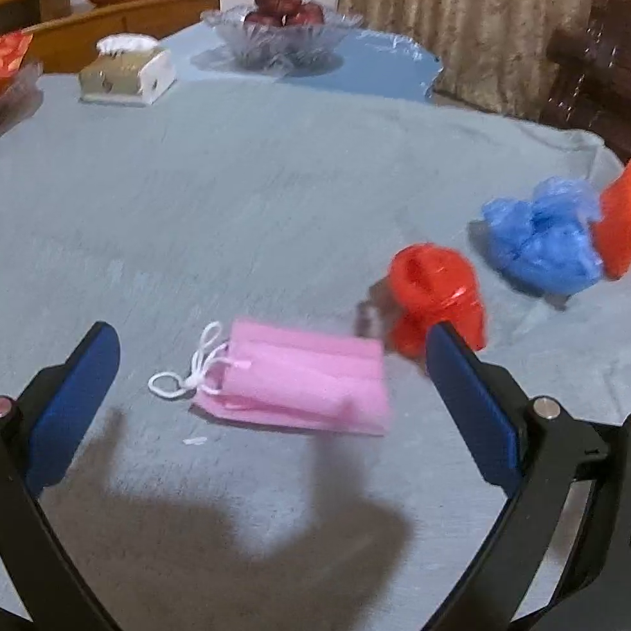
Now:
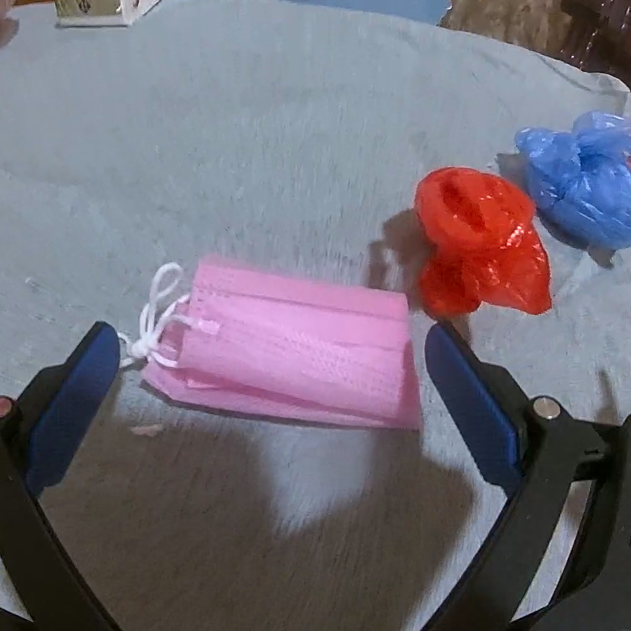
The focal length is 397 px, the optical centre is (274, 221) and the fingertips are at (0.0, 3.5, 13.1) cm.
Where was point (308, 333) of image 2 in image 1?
[313, 368]
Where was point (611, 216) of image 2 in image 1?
[560, 269]
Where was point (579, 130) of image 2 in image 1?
[537, 197]
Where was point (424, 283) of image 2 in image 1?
[396, 332]
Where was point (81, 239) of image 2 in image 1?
[127, 304]
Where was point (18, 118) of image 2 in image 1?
[60, 192]
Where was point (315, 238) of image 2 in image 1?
[315, 300]
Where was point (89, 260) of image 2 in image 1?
[136, 322]
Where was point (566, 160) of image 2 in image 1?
[520, 227]
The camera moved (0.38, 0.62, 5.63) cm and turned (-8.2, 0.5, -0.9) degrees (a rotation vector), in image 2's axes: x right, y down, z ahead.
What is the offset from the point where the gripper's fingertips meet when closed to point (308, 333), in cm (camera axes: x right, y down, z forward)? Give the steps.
Same point in image 1: (313, 368)
Lens distortion: too large to triangulate
Depth ~ 11.4 cm
Right of the camera = (x - centre x) * depth / focal length = (308 - 274) * 11.4 / 397 = 1.0 cm
Down from the camera = (y - centre y) * depth / focal length = (333 - 221) * 11.4 / 397 = 3.2 cm
From the fingertips = (right, down, depth) - fingertips = (1.0, 3.2, 11.4) - (0.0, 3.5, 13.1) = (1.0, -0.3, -1.7) cm
Between the fingers? yes
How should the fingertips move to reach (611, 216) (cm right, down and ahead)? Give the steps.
Same point in image 1: (560, 269)
Lens distortion: too large to triangulate
Depth ~ 15.5 cm
Right of the camera ~ 18.2 cm
Down from the camera ~ -0.3 cm
From the fingertips = (right, down, depth) - fingertips = (18.2, -0.3, 15.5) - (0.0, 3.5, 13.1) = (18.2, -3.8, 2.4) cm
Between the fingers? no
